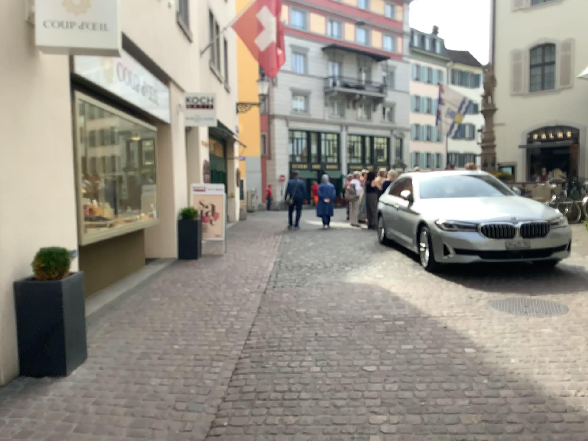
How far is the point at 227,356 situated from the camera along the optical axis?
12.6ft

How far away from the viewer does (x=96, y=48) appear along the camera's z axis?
157 inches

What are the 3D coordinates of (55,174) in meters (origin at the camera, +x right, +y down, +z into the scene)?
(-1.98, -0.39, 4.11)

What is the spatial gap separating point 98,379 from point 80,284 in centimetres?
76

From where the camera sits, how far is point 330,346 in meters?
3.92

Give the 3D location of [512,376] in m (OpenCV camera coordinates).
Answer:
(1.45, 1.02, 3.16)

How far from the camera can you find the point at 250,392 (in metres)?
3.18

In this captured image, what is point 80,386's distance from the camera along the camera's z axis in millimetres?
3303

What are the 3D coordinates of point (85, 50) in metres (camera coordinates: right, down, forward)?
(-1.69, -1.41, 4.01)

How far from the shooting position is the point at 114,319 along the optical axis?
4.86 meters

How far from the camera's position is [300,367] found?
354 centimetres

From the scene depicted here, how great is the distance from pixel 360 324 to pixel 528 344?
4.62 ft

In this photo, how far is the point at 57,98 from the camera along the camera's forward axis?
13.5 feet

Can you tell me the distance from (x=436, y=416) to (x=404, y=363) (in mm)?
778

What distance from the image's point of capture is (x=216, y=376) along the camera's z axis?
3459 mm

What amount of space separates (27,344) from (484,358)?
3.28m

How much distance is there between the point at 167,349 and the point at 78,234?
5.28 feet
